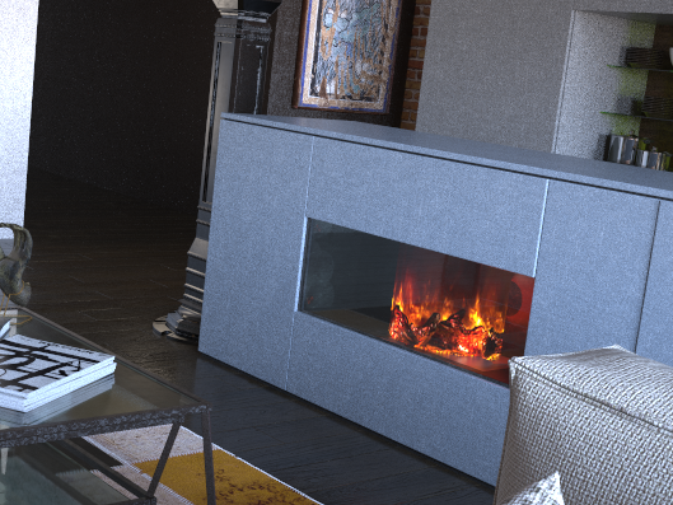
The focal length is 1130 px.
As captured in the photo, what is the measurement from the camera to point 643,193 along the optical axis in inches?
102

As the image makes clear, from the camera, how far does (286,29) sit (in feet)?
21.5

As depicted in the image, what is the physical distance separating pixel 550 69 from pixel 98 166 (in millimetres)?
3690

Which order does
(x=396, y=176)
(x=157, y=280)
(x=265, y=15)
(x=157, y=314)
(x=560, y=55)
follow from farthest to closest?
(x=560, y=55) > (x=157, y=280) > (x=157, y=314) > (x=265, y=15) > (x=396, y=176)

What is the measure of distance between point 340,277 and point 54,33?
580cm

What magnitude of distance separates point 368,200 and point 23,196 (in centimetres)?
293

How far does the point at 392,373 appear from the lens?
3.19 metres

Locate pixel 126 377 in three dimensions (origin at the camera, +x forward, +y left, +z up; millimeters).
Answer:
(2141, 401, -238)

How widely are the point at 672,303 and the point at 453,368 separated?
0.69 meters

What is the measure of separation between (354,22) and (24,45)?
2147 mm

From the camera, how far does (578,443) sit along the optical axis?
4.98 ft

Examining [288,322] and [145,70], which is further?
[145,70]

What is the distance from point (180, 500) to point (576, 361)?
126 cm

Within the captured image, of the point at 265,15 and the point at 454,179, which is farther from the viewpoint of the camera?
the point at 265,15

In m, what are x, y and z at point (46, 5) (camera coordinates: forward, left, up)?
(8.55, 2.22, 1.89)

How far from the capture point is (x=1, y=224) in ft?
7.90

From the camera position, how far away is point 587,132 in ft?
18.9

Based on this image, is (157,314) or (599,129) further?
(599,129)

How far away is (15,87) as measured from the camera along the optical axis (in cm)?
551

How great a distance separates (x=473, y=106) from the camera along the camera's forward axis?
19.5 ft

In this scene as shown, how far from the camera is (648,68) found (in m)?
5.70

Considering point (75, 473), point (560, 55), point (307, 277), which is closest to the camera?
point (75, 473)

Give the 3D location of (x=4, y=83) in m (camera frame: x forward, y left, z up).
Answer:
(5.46, 1.63, 0.83)
